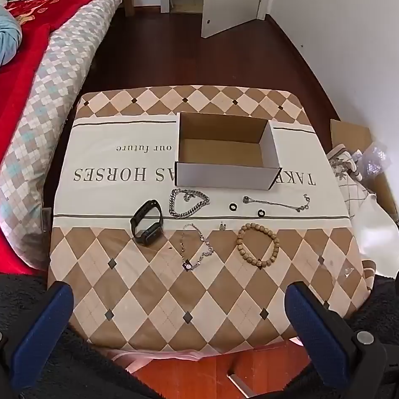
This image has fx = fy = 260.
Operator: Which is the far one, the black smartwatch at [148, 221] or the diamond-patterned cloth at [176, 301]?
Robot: The black smartwatch
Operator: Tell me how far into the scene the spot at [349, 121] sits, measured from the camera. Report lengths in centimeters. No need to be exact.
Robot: 110 centimeters
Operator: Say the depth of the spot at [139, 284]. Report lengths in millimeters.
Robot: 372 millimeters
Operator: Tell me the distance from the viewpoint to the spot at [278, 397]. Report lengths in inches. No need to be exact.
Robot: 11 inches
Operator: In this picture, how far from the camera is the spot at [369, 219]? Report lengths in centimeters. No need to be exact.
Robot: 75 centimeters
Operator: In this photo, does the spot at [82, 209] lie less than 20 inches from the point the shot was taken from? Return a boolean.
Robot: True
